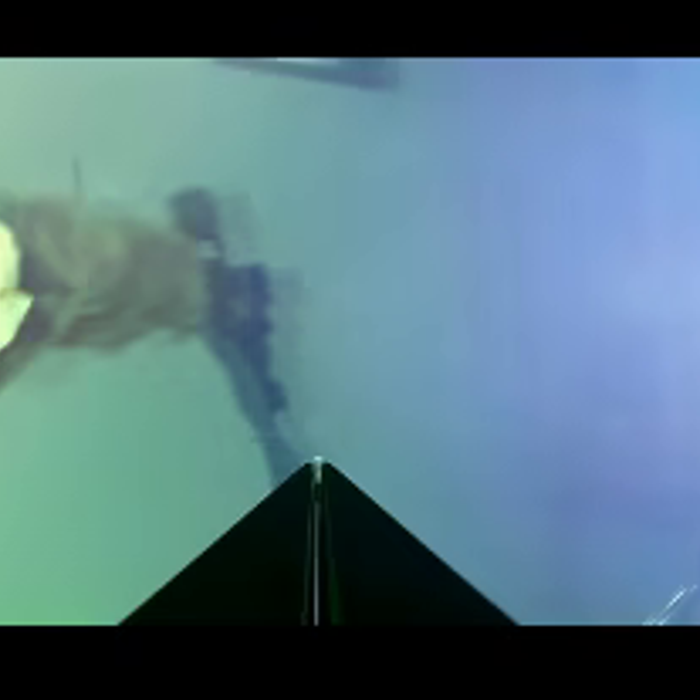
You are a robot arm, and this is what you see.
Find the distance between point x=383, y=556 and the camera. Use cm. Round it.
Roughly 12 cm
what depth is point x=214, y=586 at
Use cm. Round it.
Roughly 11 cm
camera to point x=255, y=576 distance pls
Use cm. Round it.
Roughly 11 cm
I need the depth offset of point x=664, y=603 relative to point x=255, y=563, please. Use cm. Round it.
Roughly 14 cm
